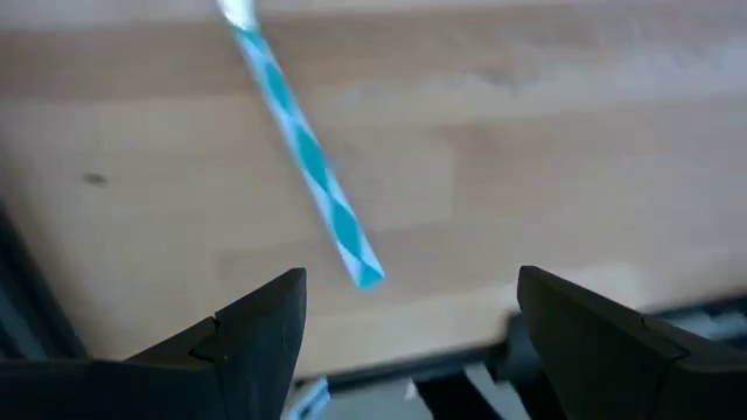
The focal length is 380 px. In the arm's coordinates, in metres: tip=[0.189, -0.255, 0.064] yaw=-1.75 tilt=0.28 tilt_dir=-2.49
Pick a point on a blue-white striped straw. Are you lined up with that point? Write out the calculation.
Blue-white striped straw: pixel (306, 152)
Going straight down, the gripper lands at: (364, 173)
Gap right in the image: about -0.025 m
Gap up in the image: about 0.015 m
Image right, in the arm's axes = (cos(yaw), sin(yaw)) = (cos(-1.75), sin(-1.75)) = (-0.178, -0.984)
Image up, in the arm's axes = (-sin(yaw), cos(yaw)) = (0.984, -0.178)
Move = gap right * image right + gap up * image up = -0.025 * (-0.178, -0.984) + 0.015 * (0.984, -0.178) = (0.019, 0.022) m
New position = tip + move = (0.189, -0.255) + (0.019, 0.022) = (0.208, -0.233) m
Length of the move = sqrt(0.019^2 + 0.022^2) = 0.029 m
Lined up (within 0.02 m)? 0.029 >= 0.02, so no
